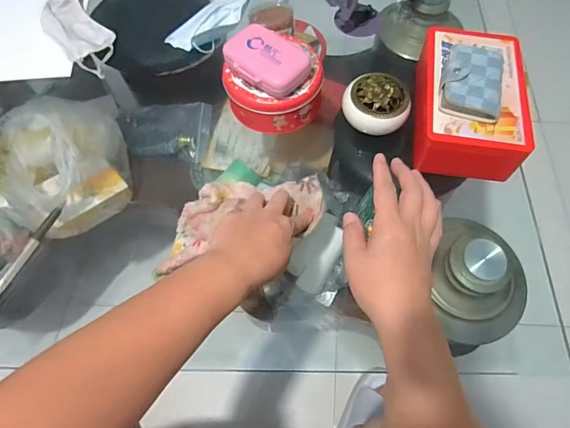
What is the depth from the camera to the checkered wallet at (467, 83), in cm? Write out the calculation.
Edges: (474, 44), (474, 119)
True size across the view: about 9.5 cm
Size in the image = 119 - 44 = 75 px
Focal length: about 390 px
Distance = focal length * true size / size in the image = 390 * 9.5 / 75 = 49.4 cm
